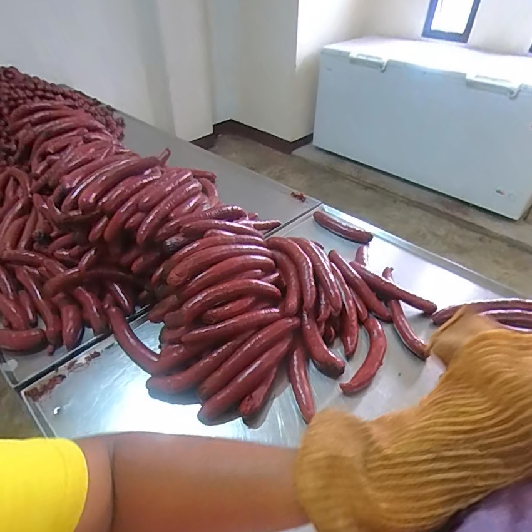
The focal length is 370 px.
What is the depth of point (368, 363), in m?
0.865
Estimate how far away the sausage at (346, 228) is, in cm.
127.0
